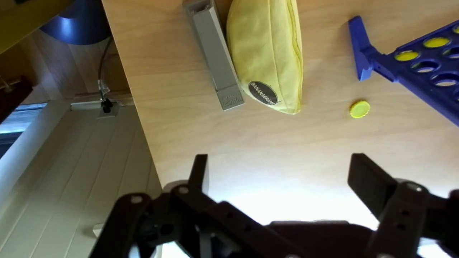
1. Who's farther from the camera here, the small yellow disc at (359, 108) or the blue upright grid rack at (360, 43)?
The small yellow disc
